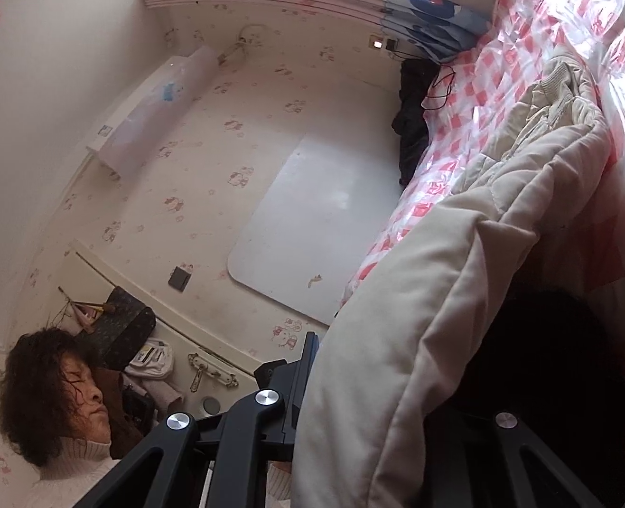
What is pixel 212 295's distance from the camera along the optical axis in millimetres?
1159

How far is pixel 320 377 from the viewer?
80 millimetres

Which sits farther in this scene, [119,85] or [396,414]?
[119,85]

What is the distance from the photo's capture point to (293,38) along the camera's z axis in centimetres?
142.2

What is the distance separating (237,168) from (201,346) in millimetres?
827

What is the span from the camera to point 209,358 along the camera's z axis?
3.437 ft

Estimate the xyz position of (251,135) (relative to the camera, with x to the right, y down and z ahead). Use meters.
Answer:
(-0.323, -0.615, 1.417)

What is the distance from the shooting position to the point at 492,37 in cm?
70.9

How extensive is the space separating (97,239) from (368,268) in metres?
1.370

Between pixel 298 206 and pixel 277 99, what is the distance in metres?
0.724

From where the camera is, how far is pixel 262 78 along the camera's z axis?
1573mm

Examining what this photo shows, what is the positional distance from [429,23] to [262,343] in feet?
5.002

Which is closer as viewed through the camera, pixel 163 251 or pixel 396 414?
pixel 396 414

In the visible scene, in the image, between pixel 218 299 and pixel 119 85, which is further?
pixel 119 85

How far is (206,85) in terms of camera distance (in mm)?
1526

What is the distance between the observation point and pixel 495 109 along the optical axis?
2.145 ft

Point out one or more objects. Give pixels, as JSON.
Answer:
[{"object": "person", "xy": [53, 409]}, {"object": "padded coat", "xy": [480, 267]}]

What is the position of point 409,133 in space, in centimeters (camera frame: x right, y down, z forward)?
(39.9, -51.6, 111.5)
